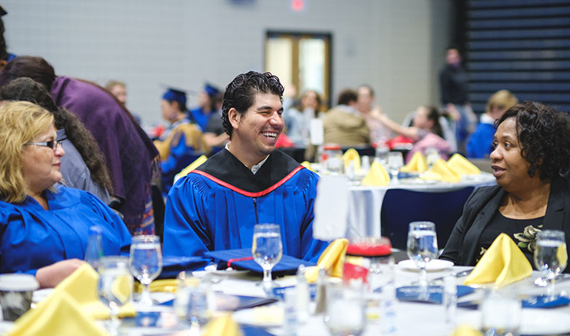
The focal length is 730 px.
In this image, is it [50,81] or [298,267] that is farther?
[50,81]

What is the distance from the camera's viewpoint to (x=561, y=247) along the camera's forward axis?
200cm

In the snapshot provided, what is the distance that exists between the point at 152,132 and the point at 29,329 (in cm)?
910

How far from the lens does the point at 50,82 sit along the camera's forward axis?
374 centimetres

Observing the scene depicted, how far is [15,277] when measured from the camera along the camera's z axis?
69.1 inches

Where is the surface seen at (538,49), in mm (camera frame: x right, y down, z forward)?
(4429, -2069, 12808)

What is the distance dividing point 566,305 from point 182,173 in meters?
3.11

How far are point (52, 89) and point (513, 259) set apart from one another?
2.60 metres

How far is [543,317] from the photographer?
1.74m

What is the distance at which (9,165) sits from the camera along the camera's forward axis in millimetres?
2429

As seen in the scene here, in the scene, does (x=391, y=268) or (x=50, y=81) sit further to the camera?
(x=50, y=81)

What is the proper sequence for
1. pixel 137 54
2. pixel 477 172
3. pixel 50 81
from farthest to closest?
1. pixel 137 54
2. pixel 477 172
3. pixel 50 81

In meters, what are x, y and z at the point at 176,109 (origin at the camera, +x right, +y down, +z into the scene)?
(-1.29, -0.70, 8.67)

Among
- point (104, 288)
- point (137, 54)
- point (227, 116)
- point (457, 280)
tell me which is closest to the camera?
point (104, 288)

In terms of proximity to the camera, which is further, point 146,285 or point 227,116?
point 227,116

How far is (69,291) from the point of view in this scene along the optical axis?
70.9 inches

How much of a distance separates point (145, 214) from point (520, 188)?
7.04ft

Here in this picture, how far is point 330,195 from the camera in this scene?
5.89 ft

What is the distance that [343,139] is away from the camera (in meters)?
8.44

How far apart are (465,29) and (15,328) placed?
1331 cm

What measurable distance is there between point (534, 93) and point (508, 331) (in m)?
12.1

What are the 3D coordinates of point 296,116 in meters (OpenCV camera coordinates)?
(0.17, -0.77, 10.88)

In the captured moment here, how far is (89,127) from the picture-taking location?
3.91 meters
